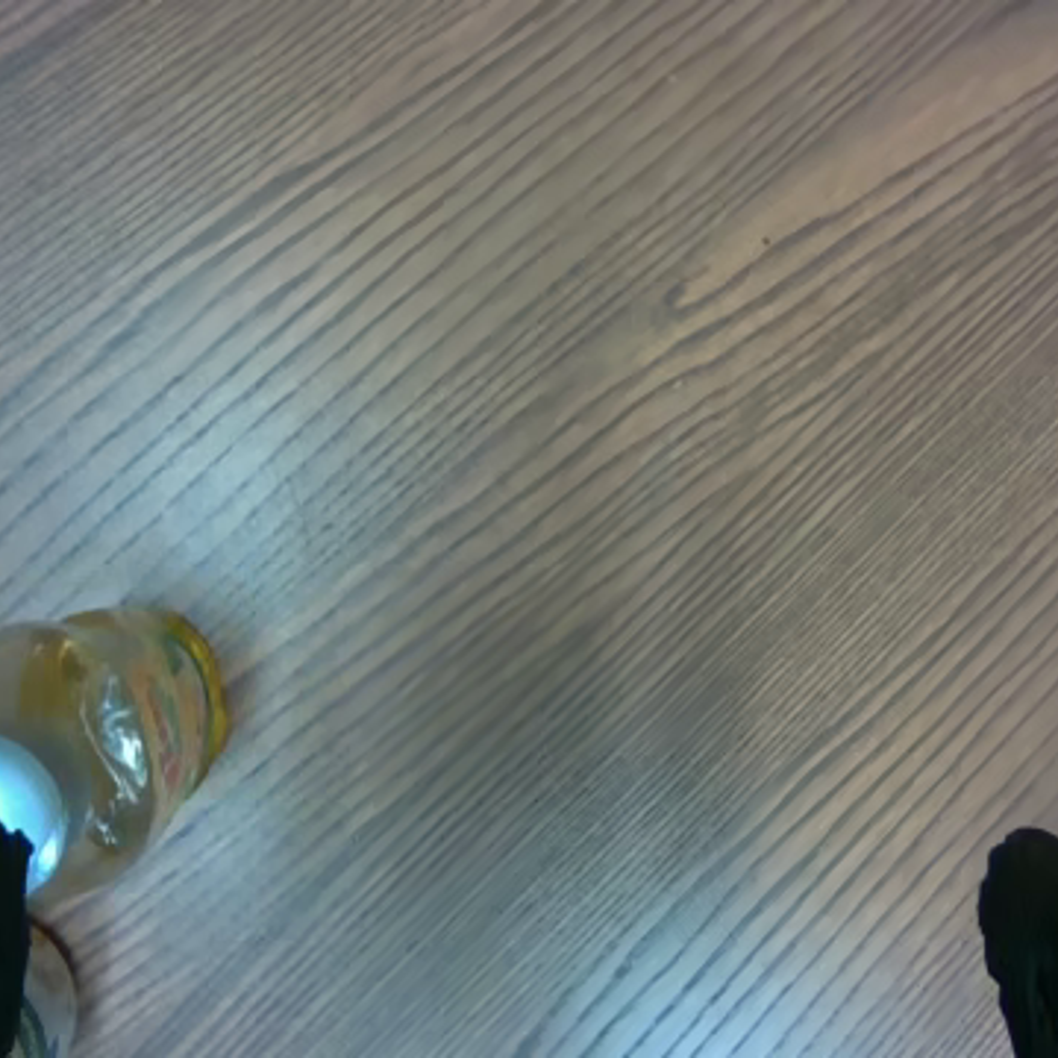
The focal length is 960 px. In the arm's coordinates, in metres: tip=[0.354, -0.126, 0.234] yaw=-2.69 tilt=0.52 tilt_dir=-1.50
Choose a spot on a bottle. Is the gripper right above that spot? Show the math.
Bottle: at (72, 718)
Where the gripper would land: (387, 660)
Offset right in the image ≈ -0.069 m
Offset up in the image ≈ 0.001 m
Image right, in the arm's axes = (cos(yaw), sin(yaw)) = (cos(-2.69), sin(-2.69)) = (-0.900, -0.436)
Image up, in the arm's axes = (-sin(yaw), cos(yaw)) = (0.436, -0.900)
Move = offset right · image right + offset up · image up = -0.069 · (-0.900, -0.436) + 0.001 · (0.436, -0.900) = (0.063, 0.029) m
Target = tip + move = (0.354, -0.126) + (0.063, 0.029) = (0.417, -0.097) m
Length of the move = √(0.063² + 0.029²) = 0.069 m
Lined up (within 0.02 m)? 0.069 ≥ 0.02, so no
